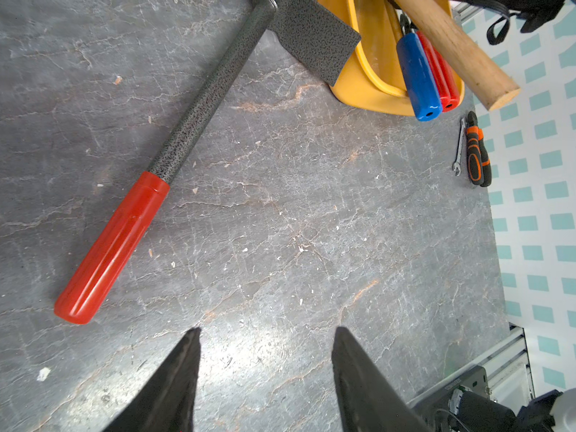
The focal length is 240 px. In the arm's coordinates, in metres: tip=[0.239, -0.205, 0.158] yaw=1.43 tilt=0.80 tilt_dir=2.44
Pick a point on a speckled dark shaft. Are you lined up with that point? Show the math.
Speckled dark shaft: pixel (187, 132)
Spot straight below the gripper: (189, 297)
Error right in the picture: about -0.015 m
Error up in the picture: about 0.134 m
Picture right, in the arm's axes = (cos(yaw), sin(yaw)) = (cos(1.43), sin(1.43)) = (0.140, 0.990)
Picture up, in the arm's axes = (-sin(yaw), cos(yaw)) = (-0.990, 0.140)
Move = error right * picture right + error up * picture up = -0.015 * (0.140, 0.990) + 0.134 * (-0.990, 0.140) = (-0.135, 0.004) m
New position = tip + move = (0.239, -0.205) + (-0.135, 0.004) = (0.104, -0.201) m
Distance to move = sqrt((-0.135)^2 + 0.004^2) = 0.135 m
Lined up (within 0.02 m)? 0.135 >= 0.02, so no
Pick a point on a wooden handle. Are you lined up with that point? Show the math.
Wooden handle: pixel (494, 87)
Spot straight below the gripper: (189, 297)
Error right in the picture: about 0.209 m
Error up in the picture: about 0.164 m
Picture right, in the arm's axes = (cos(yaw), sin(yaw)) = (cos(1.43), sin(1.43)) = (0.140, 0.990)
Picture up, in the arm's axes = (-sin(yaw), cos(yaw)) = (-0.990, 0.140)
Move = error right * picture right + error up * picture up = 0.209 * (0.140, 0.990) + 0.164 * (-0.990, 0.140) = (-0.133, 0.230) m
New position = tip + move = (0.239, -0.205) + (-0.133, 0.230) = (0.106, 0.025) m
Distance to move = sqrt((-0.133)^2 + 0.230^2) = 0.266 m
Lined up (within 0.02 m)? 0.266 >= 0.02, so no
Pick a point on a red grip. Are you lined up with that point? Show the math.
Red grip: pixel (81, 299)
Spot straight below the gripper: (189, 297)
Error right in the picture: about -0.079 m
Error up in the picture: about 0.007 m
Picture right, in the arm's axes = (cos(yaw), sin(yaw)) = (cos(1.43), sin(1.43)) = (0.140, 0.990)
Picture up, in the arm's axes = (-sin(yaw), cos(yaw)) = (-0.990, 0.140)
Move = error right * picture right + error up * picture up = -0.079 * (0.140, 0.990) + 0.007 * (-0.990, 0.140) = (-0.018, -0.077) m
New position = tip + move = (0.239, -0.205) + (-0.018, -0.077) = (0.221, -0.282) m
Distance to move = sqrt((-0.018)^2 + (-0.077)^2) = 0.079 m
Lined up (within 0.02 m)? 0.079 >= 0.02, so no
